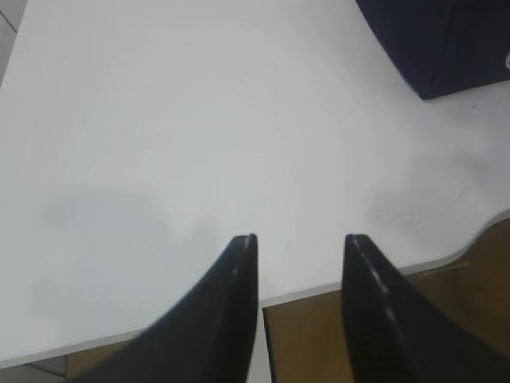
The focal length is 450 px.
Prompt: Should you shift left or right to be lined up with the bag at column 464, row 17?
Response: right

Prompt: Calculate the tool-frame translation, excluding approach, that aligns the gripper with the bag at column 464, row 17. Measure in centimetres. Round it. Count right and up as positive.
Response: [12, 5]

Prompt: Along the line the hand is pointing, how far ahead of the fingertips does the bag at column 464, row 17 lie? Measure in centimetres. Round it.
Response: 24

